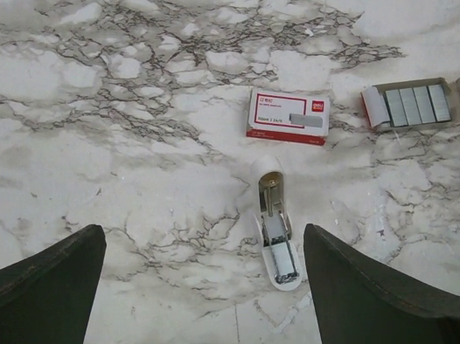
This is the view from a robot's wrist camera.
Is the stapler at (273, 223) on the left or right of the gripper as seen in the photo?
Right, judging by the image.
fingertips to the red-and-white box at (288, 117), forward component along the approach axis only (centimeters)?
Approx. 17 cm.
Must the jaws be moved left so they line up with the red-and-white box? (yes/no)
No.
Give the depth of the stapler at (273, 223) relative to the camera. Give it in centimeters.
29 cm, roughly.
